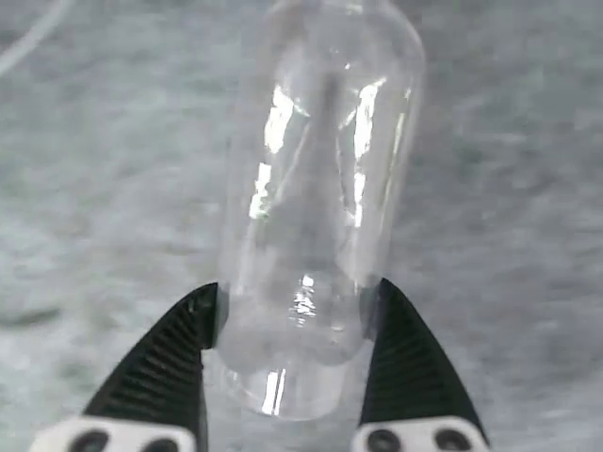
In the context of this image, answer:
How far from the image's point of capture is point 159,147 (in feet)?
0.42

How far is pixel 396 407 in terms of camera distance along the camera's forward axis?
8.5 centimetres

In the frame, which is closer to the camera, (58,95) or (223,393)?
(58,95)

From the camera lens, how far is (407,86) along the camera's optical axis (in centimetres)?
11.0

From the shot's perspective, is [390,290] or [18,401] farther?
[18,401]

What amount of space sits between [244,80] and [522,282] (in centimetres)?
10.6

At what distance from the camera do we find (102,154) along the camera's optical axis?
130mm

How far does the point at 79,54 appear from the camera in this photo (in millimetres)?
120

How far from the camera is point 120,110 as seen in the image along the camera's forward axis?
0.12 meters

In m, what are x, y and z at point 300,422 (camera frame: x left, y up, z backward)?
(0.004, -0.076, -0.166)

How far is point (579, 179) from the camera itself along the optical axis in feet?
0.41

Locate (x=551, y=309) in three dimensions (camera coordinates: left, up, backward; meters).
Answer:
(-0.080, -0.027, -0.141)

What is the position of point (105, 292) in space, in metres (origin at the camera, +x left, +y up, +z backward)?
(0.071, -0.023, -0.148)

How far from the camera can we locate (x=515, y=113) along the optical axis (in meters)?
0.12

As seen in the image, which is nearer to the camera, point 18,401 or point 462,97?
point 462,97

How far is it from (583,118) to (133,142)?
0.13m

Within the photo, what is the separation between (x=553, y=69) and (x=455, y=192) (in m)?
0.04

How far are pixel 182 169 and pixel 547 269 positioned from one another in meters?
0.12

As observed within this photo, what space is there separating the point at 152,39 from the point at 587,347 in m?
0.17

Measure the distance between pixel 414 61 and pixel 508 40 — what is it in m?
0.03

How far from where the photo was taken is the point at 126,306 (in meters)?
0.15
